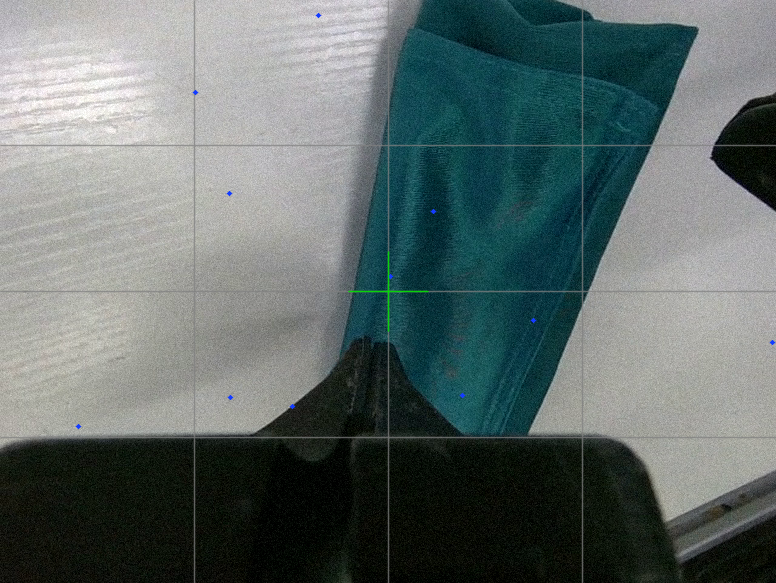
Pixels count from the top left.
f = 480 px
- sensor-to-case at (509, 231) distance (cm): 16.6
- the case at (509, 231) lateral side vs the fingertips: right
